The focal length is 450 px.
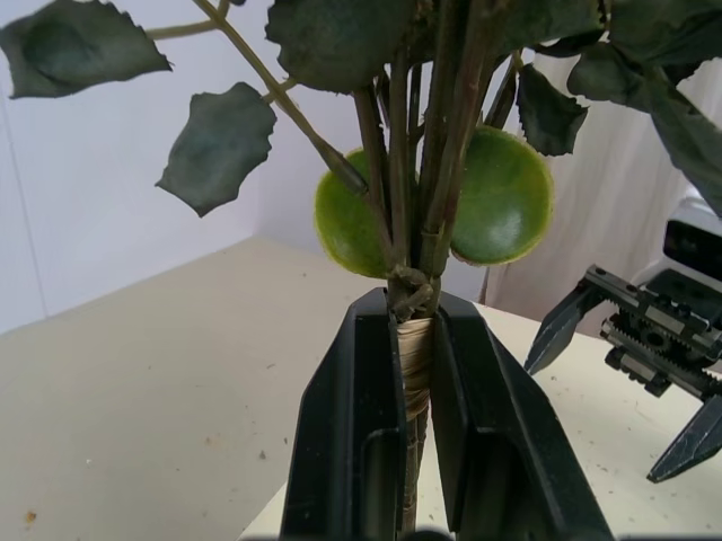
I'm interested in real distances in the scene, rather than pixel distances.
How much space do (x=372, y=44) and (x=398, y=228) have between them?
3.2 centimetres

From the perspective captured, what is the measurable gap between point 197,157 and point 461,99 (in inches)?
2.21

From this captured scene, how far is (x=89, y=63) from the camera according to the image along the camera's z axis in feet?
0.302

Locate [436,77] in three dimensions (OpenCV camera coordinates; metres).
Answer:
(0.013, -0.033, 0.075)

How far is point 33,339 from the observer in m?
0.506

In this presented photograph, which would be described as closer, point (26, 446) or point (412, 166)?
point (412, 166)

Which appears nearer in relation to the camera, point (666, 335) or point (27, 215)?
point (666, 335)

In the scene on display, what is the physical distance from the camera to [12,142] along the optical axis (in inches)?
18.72

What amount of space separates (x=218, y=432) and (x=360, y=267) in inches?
14.81

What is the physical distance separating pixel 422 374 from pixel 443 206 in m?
0.034

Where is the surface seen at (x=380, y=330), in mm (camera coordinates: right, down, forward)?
(4, 11, 84)

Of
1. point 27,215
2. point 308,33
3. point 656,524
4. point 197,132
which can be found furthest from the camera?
point 27,215

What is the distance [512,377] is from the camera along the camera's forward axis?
7.1 cm

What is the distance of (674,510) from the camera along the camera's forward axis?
37.6cm

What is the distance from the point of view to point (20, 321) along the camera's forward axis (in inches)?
20.71

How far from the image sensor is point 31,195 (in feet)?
1.652

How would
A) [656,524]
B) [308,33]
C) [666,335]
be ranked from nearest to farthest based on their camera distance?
[308,33]
[666,335]
[656,524]

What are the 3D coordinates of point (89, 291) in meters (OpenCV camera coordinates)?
(-0.369, 0.025, 0.599)

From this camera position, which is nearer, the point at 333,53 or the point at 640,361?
the point at 333,53

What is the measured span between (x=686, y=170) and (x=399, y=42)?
0.198ft

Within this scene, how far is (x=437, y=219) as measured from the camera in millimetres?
84

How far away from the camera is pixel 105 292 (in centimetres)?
61.9
